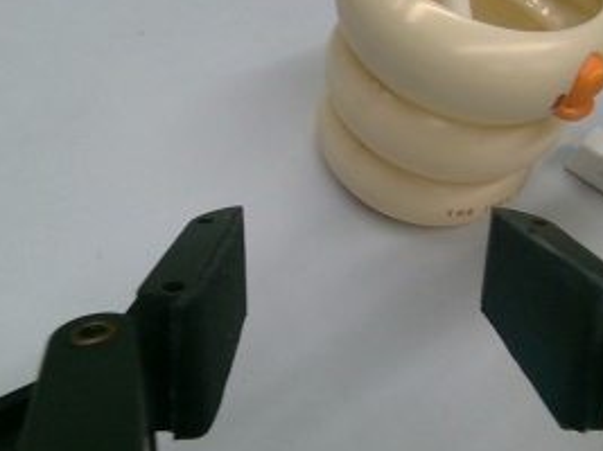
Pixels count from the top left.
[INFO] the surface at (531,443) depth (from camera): 7 inches
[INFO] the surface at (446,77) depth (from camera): 6 inches
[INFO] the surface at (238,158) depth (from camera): 9 inches
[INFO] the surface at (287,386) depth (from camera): 7 inches
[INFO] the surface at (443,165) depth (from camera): 7 inches
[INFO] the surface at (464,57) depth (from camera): 6 inches
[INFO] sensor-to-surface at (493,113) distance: 6 inches
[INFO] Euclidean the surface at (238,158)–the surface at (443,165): 4 inches
